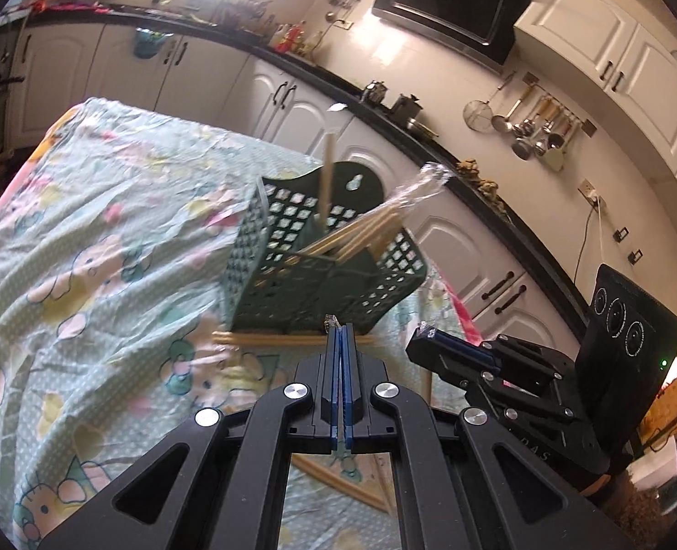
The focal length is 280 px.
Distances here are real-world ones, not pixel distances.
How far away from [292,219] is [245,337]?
118 mm

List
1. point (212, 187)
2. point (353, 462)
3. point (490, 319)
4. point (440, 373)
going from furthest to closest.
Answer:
point (490, 319) → point (212, 187) → point (353, 462) → point (440, 373)

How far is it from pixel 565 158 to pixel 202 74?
182.2 centimetres

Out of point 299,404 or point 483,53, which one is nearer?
point 299,404

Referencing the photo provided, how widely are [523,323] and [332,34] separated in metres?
2.004

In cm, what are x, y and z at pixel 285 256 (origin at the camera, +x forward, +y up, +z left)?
(19.6, 1.3, 3.8)

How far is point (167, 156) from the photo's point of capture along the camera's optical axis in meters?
0.353

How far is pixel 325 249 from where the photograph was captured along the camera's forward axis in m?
0.227

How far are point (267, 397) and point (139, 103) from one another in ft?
5.032

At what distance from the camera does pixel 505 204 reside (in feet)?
3.705

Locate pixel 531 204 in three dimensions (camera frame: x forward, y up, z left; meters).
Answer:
(1.069, 0.324, -0.906)

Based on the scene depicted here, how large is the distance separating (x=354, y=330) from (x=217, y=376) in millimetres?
176

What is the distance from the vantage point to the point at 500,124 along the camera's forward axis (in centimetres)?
103.8

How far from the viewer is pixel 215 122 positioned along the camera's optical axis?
136.5 centimetres

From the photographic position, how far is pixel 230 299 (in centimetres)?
24.3

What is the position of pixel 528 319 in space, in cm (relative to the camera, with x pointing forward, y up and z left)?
(71.8, -13.8, -58.5)

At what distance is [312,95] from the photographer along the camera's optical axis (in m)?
0.985

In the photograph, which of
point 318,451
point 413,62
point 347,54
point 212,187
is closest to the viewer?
point 318,451

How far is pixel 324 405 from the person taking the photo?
7.7 cm

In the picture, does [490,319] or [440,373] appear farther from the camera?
[490,319]

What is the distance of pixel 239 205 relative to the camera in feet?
1.214

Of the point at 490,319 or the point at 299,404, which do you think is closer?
the point at 299,404

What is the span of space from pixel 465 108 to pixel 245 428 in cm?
150.8
